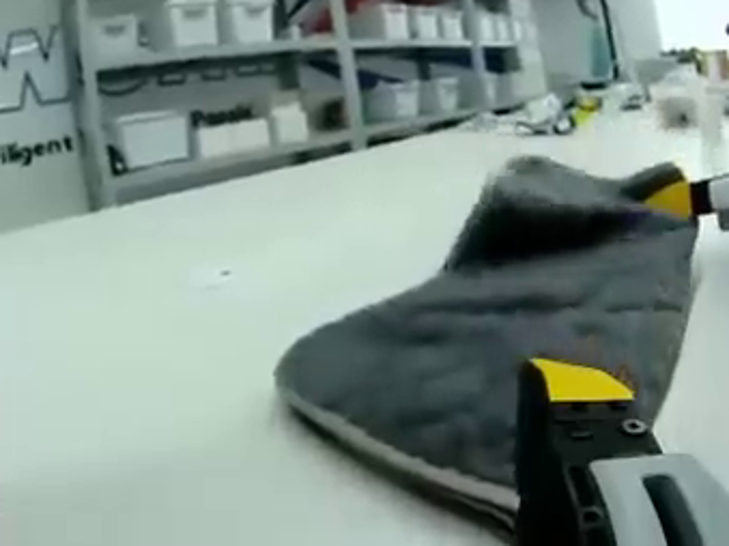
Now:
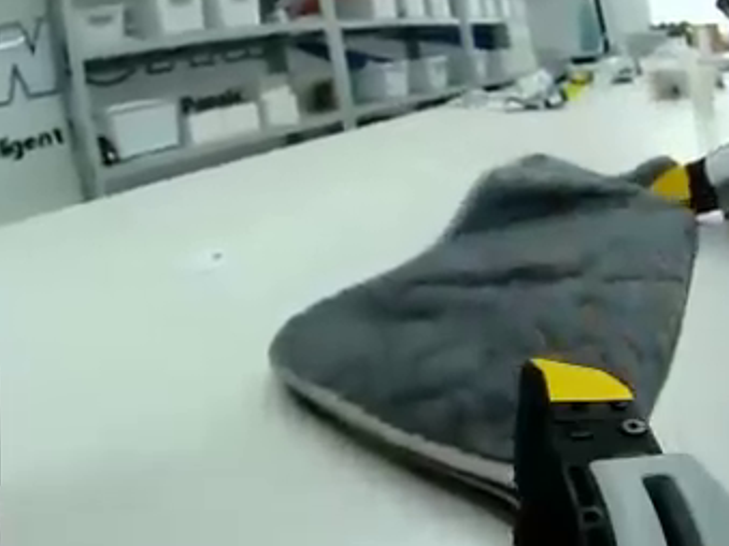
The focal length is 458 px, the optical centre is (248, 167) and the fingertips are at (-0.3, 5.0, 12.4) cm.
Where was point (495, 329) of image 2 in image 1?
[498, 356]
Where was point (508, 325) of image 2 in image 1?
[510, 352]
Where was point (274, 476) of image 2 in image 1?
[277, 493]
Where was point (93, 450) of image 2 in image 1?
[96, 458]
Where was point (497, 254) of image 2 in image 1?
[502, 281]
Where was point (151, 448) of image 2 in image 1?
[155, 460]
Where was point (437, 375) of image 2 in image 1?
[440, 399]
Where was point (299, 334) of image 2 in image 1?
[305, 356]
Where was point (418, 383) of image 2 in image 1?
[421, 407]
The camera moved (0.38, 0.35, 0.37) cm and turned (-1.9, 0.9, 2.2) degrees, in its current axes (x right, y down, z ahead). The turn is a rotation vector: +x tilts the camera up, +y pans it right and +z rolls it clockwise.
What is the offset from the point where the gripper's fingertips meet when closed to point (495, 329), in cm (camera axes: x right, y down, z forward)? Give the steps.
Same point in image 1: (498, 356)
Lens distortion: too large to triangulate
Depth ≈ 18.1 cm
Right of the camera ≈ 11.5 cm
Down from the camera ≈ 7.6 cm
From the fingertips = (right, down, depth) - fingertips = (11.5, 7.6, 18.1) - (-0.3, 5.0, 12.4) = (11.8, 2.6, 5.7) cm
Would closing now pinch that exact spot? no
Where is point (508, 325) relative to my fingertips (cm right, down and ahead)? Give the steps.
Same point in image 1: (510, 352)
Lens distortion: too large to triangulate
Depth ≈ 18.0 cm
Right of the camera ≈ 12.2 cm
Down from the camera ≈ 7.4 cm
From the fingertips = (right, down, depth) - fingertips = (12.2, 7.4, 18.0) - (-0.3, 5.0, 12.4) = (12.5, 2.4, 5.6) cm
Would closing now pinch that exact spot? no
